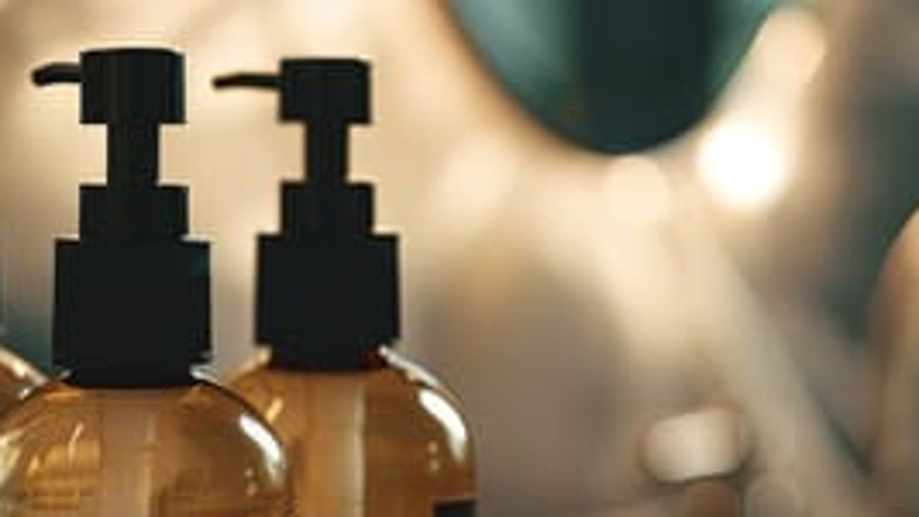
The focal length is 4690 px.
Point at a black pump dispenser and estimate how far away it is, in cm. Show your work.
Location: (129, 236)
Endpoints: (125, 49), (135, 387)
Span in pixels = √((135 − 125)² + (387 − 49)²) = 338 px
True span ≈ 7.4 cm
Distance = focal length × true span ÷ span in pixels = 4690 × 7.4 ÷ 338 = 102.7 cm
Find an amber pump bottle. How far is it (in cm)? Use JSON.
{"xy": [370, 501], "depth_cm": 113.2}
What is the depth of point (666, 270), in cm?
168.6
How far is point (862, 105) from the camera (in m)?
1.81
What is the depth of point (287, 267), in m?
1.12
